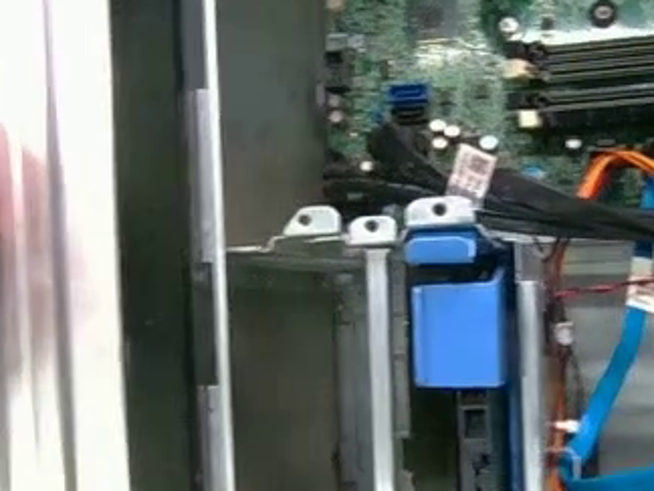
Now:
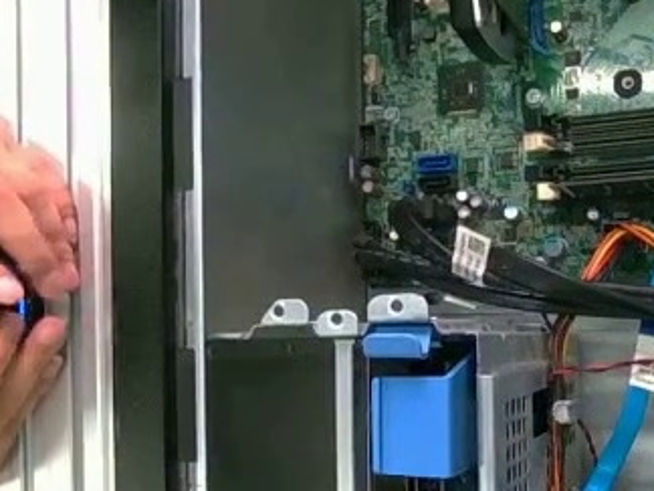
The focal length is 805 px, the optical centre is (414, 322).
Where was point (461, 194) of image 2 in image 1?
[435, 124]
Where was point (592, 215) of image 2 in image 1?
[573, 143]
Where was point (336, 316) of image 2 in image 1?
[370, 222]
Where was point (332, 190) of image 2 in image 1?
[302, 119]
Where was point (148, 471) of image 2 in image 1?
[165, 396]
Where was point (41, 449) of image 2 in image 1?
out of view
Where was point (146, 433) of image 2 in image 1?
[161, 354]
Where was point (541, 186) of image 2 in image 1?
[525, 114]
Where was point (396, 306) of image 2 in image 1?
[439, 209]
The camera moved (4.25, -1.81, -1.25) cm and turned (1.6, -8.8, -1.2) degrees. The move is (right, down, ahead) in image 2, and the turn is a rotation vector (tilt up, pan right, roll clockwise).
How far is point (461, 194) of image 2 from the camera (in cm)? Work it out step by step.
Match in image 1: (435, 124)
Lens distortion: small
Corrected for the turn = (435, 124) rotated by (-1.6, 8.8, 1.2) degrees = (564, 146)
Parallax in x = 564 - 461 = 103 px
Pixels from centre = 564 - 414 = 150 px
Depth = (focal length × move right - pixels from centre × move ahead) / parallax = (805 × 4.25 - 150 × (-1.25)) / 103 = (3421.25 - (-187.5)) / 103 = 3608.75 / 103 = 35.0 cm
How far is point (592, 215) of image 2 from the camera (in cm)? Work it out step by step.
Match in image 1: (573, 143)
Lens distortion: small
Corrected for the turn = (573, 143) rotated by (-1.6, 8.8, 1.2) degrees = (709, 164)
Parallax in x = 709 - 592 = 117 px
Pixels from centre = 709 - 414 = 295 px
Depth = (focal length × move right - pixels from centre × move ahead) / parallax = (805 × 4.25 - 295 × (-1.25)) / 117 = (3421.25 - (-368.75)) / 117 = 3790 / 117 = 32.4 cm
